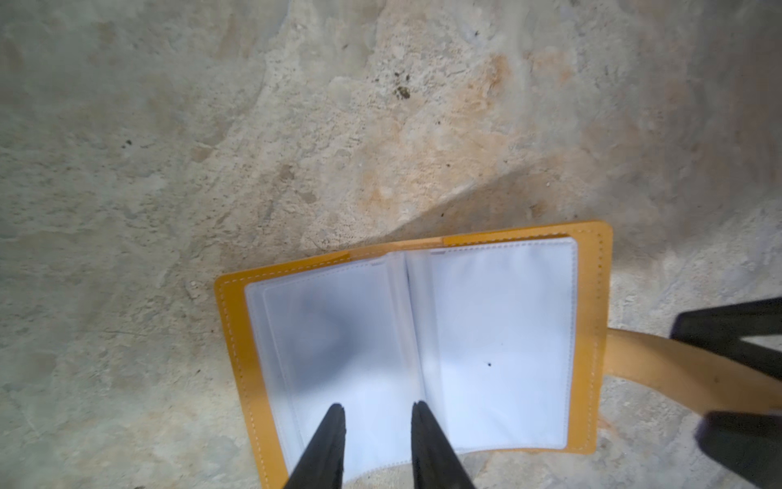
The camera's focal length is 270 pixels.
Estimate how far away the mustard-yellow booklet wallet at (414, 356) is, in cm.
12.4
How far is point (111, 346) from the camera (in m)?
0.113
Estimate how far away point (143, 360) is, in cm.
11.6
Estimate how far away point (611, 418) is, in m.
0.155
